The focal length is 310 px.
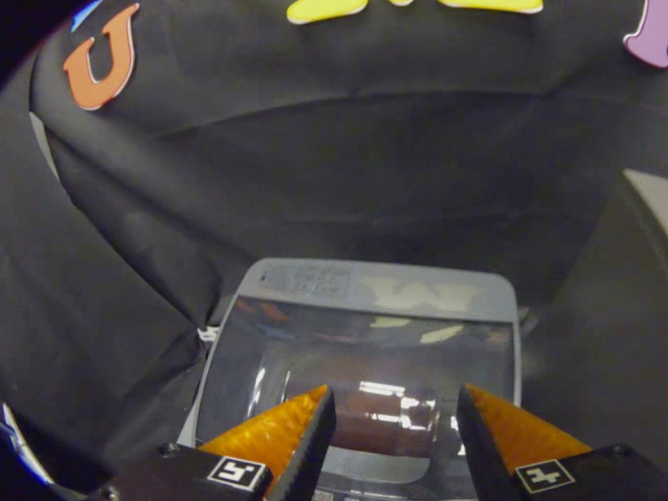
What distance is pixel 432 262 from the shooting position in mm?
774

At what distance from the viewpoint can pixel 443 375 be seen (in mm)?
282

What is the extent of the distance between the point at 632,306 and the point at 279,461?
0.220 m

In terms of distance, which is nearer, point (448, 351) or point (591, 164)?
point (448, 351)

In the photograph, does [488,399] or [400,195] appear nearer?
[488,399]

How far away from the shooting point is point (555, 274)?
0.711 m

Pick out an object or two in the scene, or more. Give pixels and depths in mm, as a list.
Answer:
- grey top-loading washing machine (358, 296): 366 mm

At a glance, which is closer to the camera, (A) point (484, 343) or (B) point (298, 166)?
(A) point (484, 343)

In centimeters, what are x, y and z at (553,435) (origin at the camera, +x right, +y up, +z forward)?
(7.7, -8.0, 7.1)

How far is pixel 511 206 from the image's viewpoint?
0.563m

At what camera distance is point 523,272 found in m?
0.736

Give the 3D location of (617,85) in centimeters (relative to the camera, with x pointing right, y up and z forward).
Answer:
(43.5, 34.6, 26.2)

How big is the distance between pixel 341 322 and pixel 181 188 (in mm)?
580

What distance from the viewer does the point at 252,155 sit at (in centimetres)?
57.7

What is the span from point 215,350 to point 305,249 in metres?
0.479

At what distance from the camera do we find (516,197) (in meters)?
0.539

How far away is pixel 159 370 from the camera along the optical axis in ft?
3.453

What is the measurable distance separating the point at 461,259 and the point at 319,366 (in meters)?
0.550
